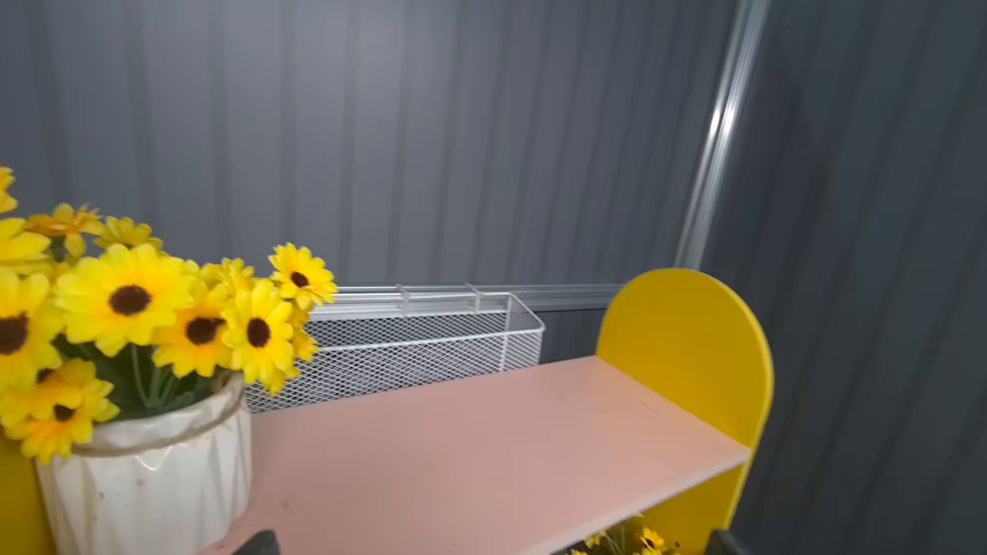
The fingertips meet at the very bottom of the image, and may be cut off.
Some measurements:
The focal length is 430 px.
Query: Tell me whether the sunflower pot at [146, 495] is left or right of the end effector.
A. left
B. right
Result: A
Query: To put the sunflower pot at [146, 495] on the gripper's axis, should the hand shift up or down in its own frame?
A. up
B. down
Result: B
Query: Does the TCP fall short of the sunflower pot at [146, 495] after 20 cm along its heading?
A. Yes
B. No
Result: B
